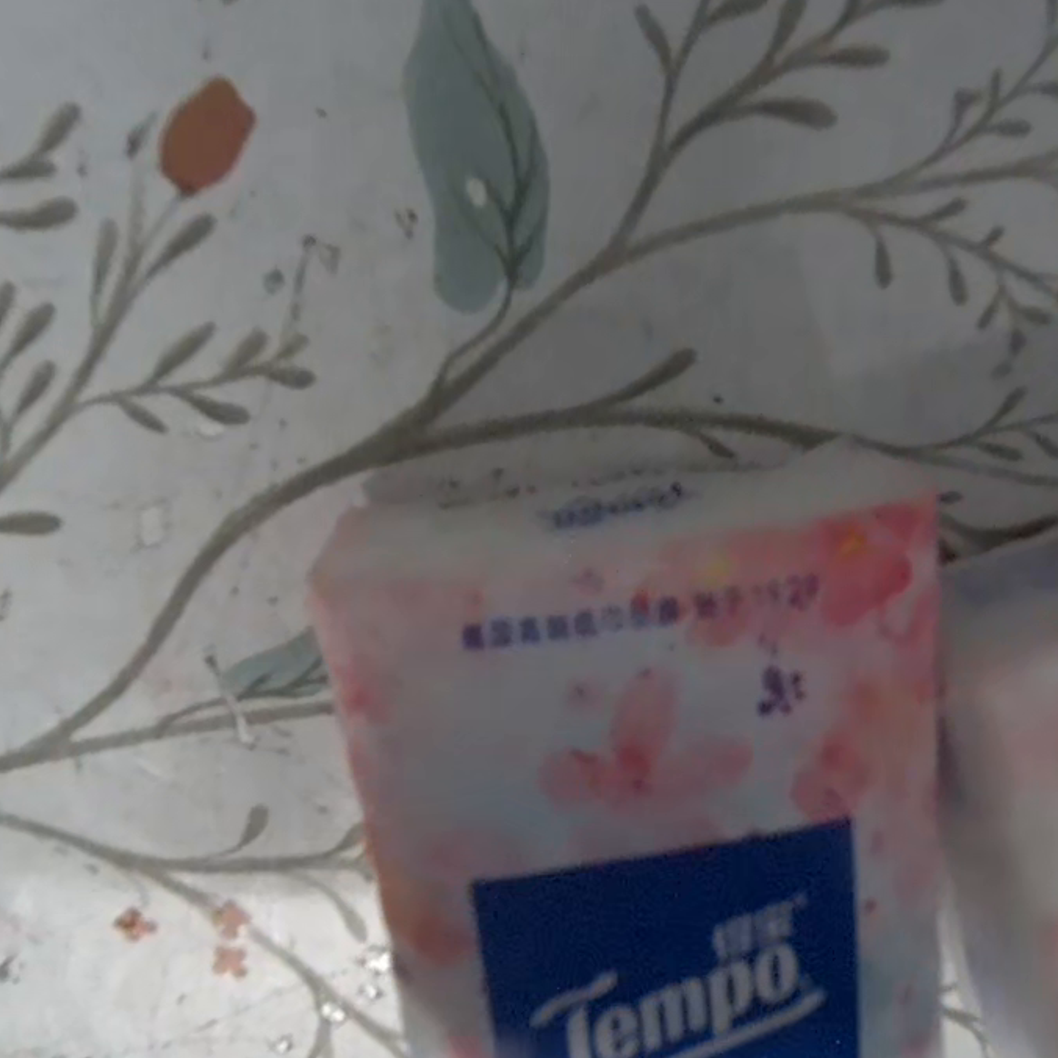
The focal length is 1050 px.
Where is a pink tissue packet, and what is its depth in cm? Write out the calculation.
Location: (626, 665)
Edges: (388, 925), (938, 858)
Size in the image = √((938 − 388)² + (925 − 858)²) = 554 px
Real size ≈ 5.1 cm
Distance = focal length × real size ÷ size in the image = 1050 × 5.1 ÷ 554 = 9.7 cm
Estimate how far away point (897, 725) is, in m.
0.095
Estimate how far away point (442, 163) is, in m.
0.104
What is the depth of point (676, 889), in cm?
9.6
